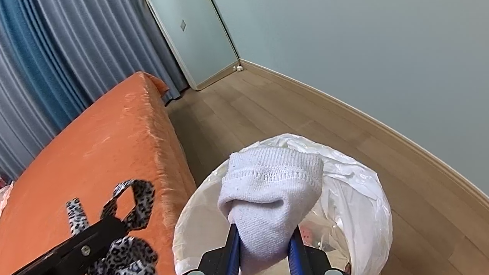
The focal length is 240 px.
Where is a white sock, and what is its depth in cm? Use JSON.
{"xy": [269, 191], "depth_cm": 10.7}
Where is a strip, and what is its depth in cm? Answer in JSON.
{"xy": [129, 260], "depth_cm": 11.3}
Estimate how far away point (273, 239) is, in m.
0.10
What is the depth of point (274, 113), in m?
1.33
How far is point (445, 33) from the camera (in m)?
0.43
